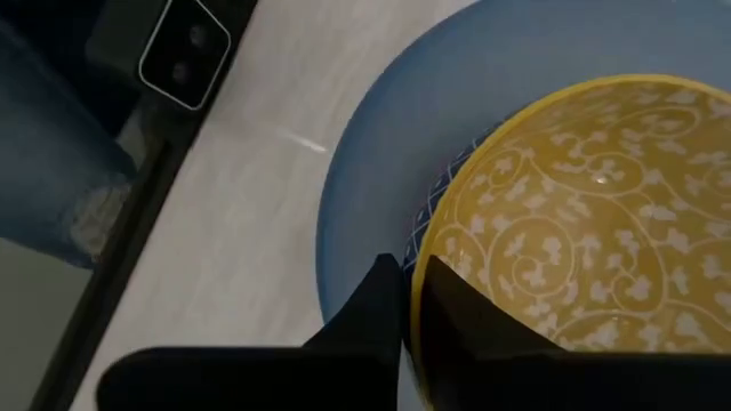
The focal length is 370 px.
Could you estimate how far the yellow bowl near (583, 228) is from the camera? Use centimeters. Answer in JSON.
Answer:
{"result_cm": 13.6}
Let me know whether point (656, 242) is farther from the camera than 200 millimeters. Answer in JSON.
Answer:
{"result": false}
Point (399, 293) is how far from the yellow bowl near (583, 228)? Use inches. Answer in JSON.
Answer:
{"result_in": 3.6}
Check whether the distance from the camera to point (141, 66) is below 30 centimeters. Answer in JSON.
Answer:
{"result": true}
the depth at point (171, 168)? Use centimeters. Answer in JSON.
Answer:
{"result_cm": 19.8}
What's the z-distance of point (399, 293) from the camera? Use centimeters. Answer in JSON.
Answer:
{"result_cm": 8.0}
